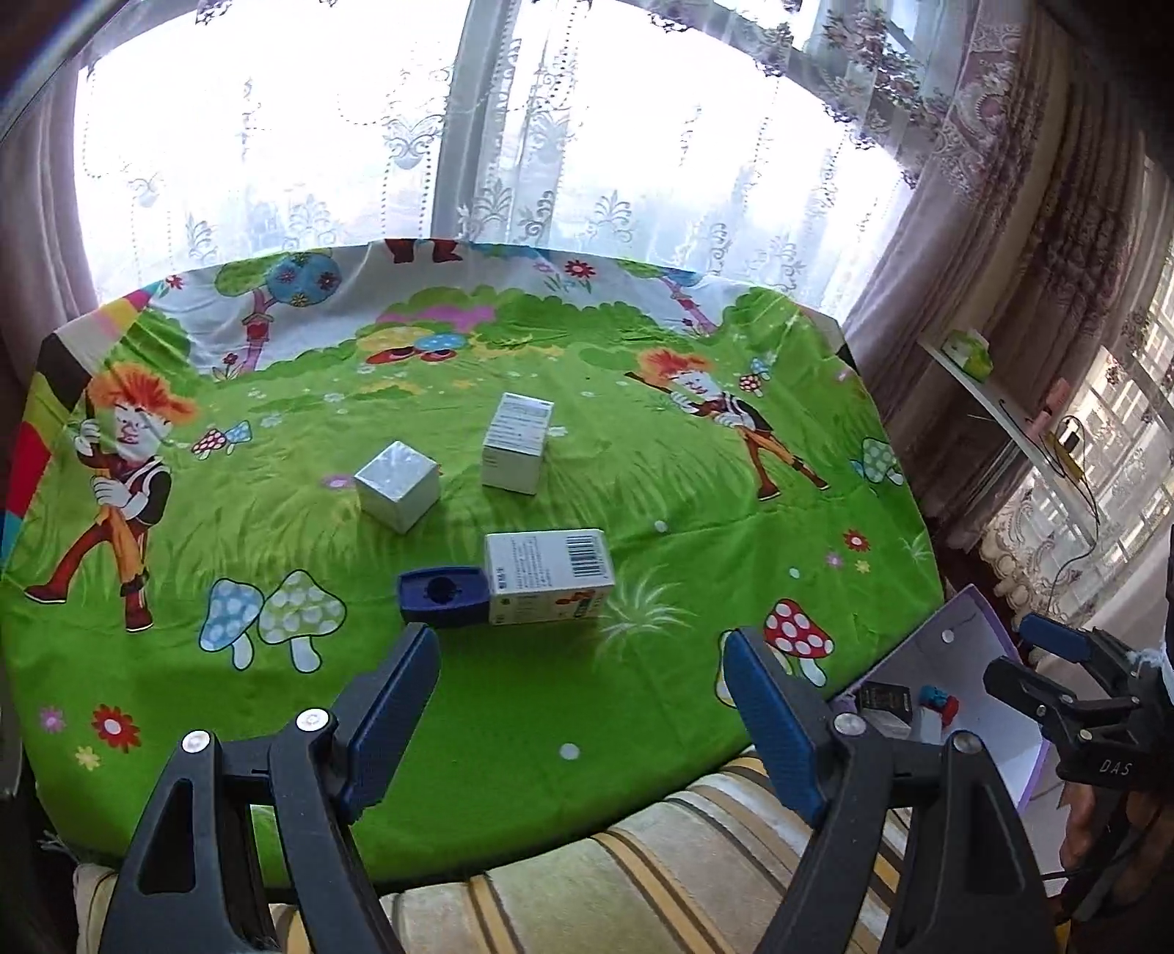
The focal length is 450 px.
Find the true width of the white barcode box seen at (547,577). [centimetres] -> approximately 6.9 centimetres
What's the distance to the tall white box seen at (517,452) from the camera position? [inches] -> approximately 11.9 inches
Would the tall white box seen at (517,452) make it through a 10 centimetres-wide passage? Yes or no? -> yes
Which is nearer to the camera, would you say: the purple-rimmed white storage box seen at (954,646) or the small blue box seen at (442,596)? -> the small blue box
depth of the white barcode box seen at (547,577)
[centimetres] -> approximately 23.9 centimetres
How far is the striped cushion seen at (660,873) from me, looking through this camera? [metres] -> approximately 0.138 metres
